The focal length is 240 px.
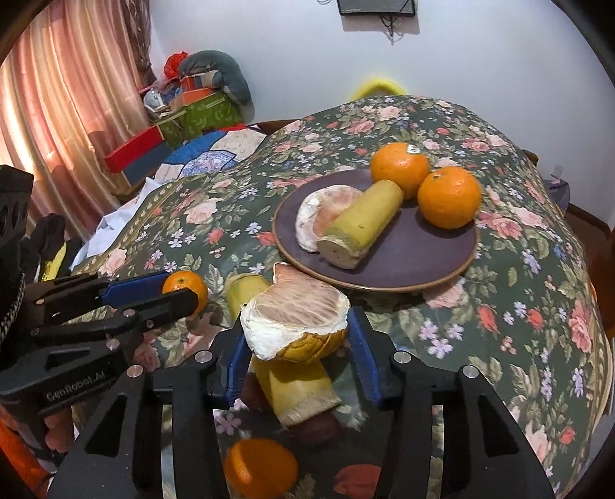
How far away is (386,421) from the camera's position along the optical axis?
0.341ft

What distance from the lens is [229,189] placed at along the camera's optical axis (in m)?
0.294

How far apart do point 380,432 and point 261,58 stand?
67.50 inches

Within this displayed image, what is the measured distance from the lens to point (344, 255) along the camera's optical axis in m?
0.161

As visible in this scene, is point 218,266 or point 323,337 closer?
point 323,337

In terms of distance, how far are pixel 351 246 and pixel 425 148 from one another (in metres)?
0.337

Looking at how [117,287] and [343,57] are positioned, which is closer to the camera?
[117,287]

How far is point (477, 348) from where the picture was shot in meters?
0.116

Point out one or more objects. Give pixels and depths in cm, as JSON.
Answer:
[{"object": "dark plate", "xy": [419, 265], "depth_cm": 16.7}, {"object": "pomelo wedge", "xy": [321, 215], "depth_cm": 21.2}]

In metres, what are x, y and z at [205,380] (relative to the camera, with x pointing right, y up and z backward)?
(-0.030, -0.041, -0.064)

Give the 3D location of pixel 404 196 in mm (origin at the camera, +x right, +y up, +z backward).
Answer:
(106, 59, -220)

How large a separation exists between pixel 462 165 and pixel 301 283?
0.344 metres

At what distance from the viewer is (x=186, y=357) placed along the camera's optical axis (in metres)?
0.150

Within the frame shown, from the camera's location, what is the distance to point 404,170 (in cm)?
20.7

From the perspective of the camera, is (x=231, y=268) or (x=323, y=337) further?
(x=231, y=268)

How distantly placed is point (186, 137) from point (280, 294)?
1.604m

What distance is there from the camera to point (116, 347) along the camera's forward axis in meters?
0.070

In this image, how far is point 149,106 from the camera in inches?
47.75
